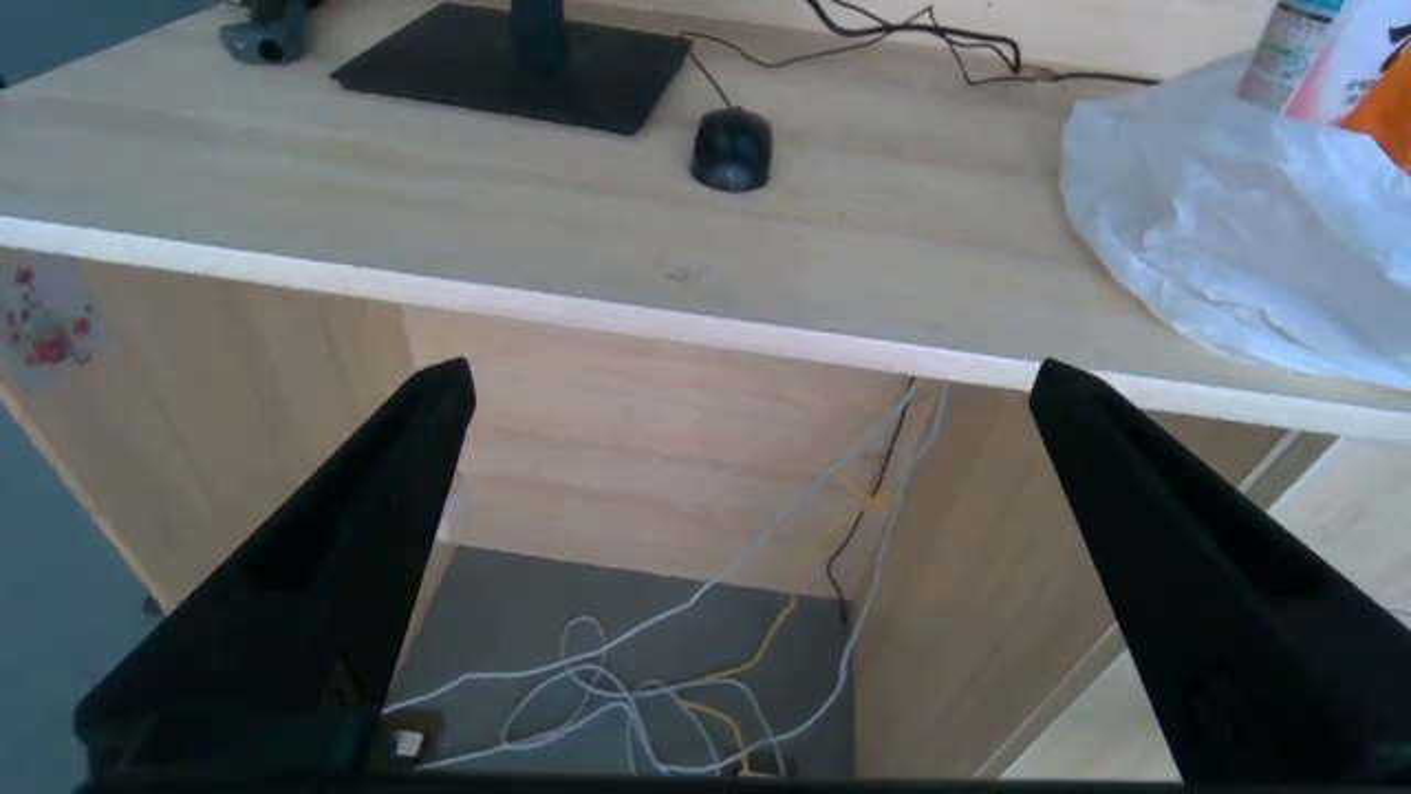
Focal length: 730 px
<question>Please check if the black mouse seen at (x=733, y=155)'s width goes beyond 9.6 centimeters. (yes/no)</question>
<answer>no</answer>
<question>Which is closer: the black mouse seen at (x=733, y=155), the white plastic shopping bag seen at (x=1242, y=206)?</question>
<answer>Pretty sure it's the white plastic shopping bag.</answer>
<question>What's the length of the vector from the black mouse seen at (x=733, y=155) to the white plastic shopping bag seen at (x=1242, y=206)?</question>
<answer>~26.5 centimeters</answer>
